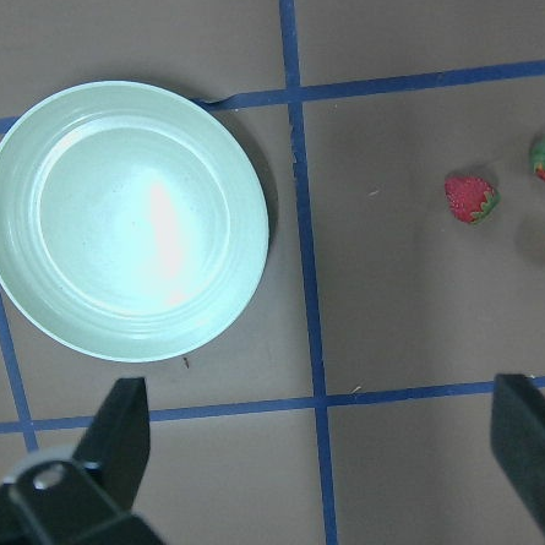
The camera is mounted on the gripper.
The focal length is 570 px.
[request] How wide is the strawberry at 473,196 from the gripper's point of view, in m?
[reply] 0.034 m
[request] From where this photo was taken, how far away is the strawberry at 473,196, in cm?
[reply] 38.2 cm
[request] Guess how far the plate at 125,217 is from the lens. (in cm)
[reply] 41.0 cm
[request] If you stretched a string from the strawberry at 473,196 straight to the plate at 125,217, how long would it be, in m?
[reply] 0.241 m
